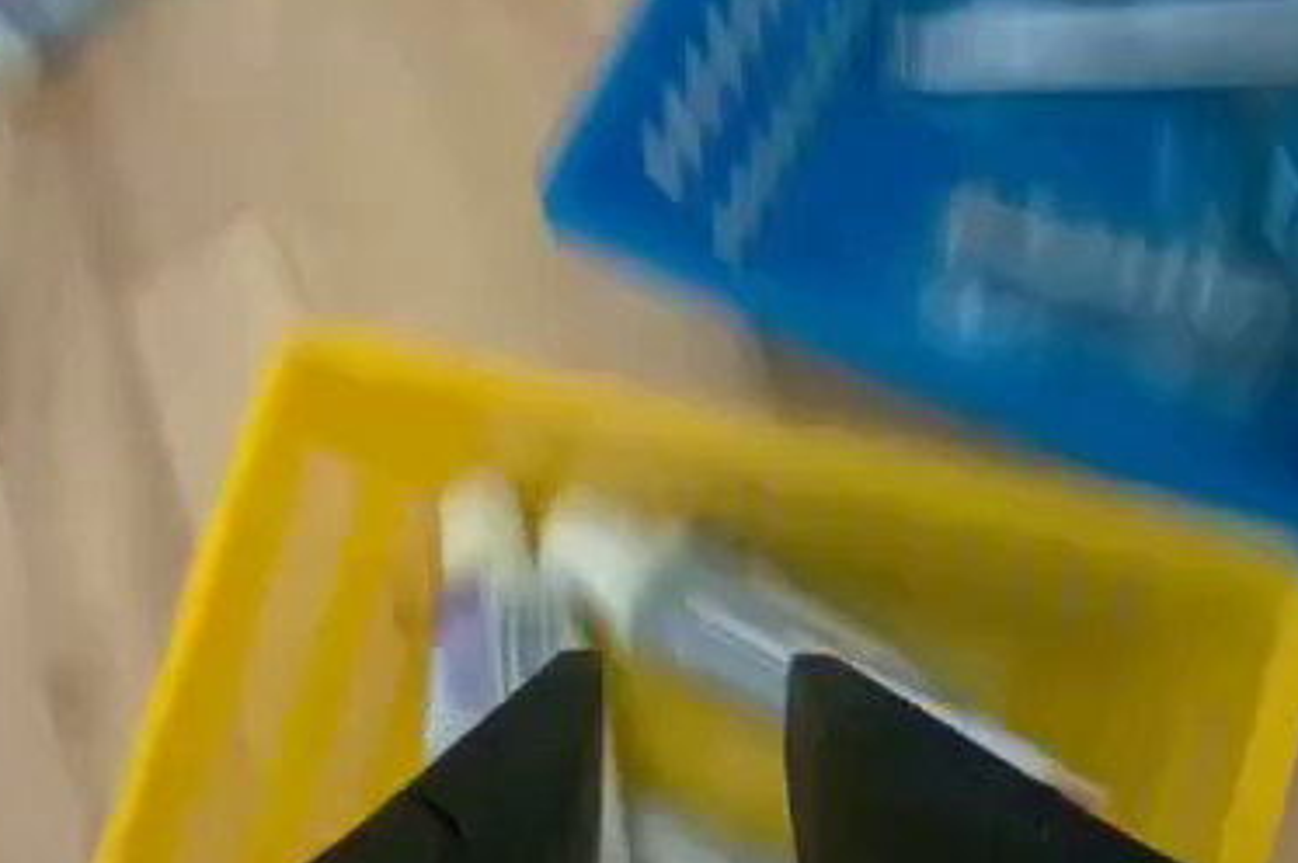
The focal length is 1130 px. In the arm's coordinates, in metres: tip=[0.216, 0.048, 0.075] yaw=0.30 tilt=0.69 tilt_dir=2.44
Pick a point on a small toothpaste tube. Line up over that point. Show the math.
Small toothpaste tube: pixel (33, 1)
Spot straight below the gripper: (883, 712)
Error right in the image ~ -0.216 m
Error up in the image ~ 0.190 m
Image right, in the arm's axes = (cos(yaw), sin(yaw)) = (cos(0.30), sin(0.30)) = (0.955, 0.296)
Image up, in the arm's axes = (-sin(yaw), cos(yaw)) = (-0.296, 0.955)
Move = error right * image right + error up * image up = -0.216 * (0.955, 0.296) + 0.190 * (-0.296, 0.955) = (-0.263, 0.118) m
Goal = tip + move = (0.216, 0.048) + (-0.263, 0.118) = (-0.047, 0.166) m
Distance to move = sqrt((-0.263)**2 + 0.118**2) = 0.288 m
Lined up already (within 0.02 m)? 0.288 >= 0.02, so no
